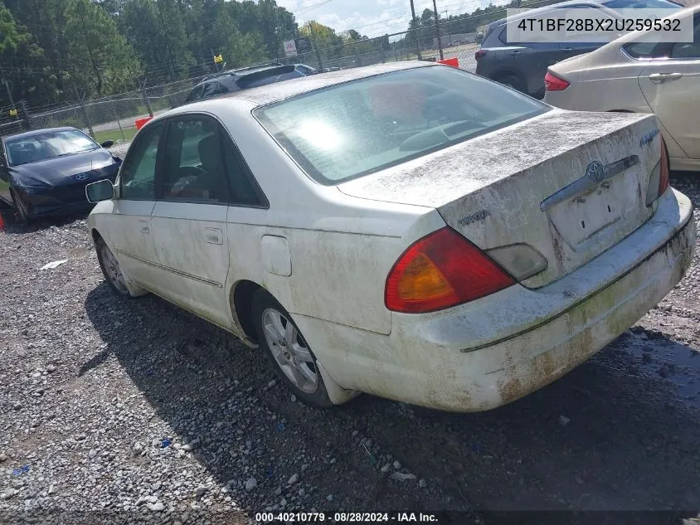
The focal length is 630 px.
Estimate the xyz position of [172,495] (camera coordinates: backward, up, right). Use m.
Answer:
(-3.02, -1.11, -0.85)

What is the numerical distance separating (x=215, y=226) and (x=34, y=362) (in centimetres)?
247

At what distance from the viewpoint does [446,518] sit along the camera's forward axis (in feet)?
8.13

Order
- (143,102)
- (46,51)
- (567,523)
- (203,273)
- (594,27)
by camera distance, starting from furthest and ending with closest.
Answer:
(46,51), (143,102), (594,27), (203,273), (567,523)

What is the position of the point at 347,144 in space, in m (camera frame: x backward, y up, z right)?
(-3.04, 0.57, -0.01)

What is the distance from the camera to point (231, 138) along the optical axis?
3.30 metres

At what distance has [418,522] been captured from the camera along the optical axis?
8.23 feet

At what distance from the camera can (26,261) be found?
838cm

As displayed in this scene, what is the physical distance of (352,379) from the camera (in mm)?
2793

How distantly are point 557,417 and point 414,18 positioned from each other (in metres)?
24.5

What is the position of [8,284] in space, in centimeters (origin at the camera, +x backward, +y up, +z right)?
(-743, -25, -401)

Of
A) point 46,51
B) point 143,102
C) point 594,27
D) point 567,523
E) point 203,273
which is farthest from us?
point 46,51

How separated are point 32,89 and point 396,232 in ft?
231

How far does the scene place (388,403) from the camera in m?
3.33

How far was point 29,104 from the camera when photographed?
203ft

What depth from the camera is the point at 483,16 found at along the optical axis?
22965 millimetres

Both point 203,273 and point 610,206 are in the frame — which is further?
point 203,273

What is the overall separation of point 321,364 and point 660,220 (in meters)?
1.71

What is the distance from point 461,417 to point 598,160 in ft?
4.42

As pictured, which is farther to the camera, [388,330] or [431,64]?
[431,64]

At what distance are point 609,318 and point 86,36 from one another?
244 ft

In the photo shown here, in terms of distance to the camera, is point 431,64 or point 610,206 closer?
point 610,206

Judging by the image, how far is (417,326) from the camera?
2.36m
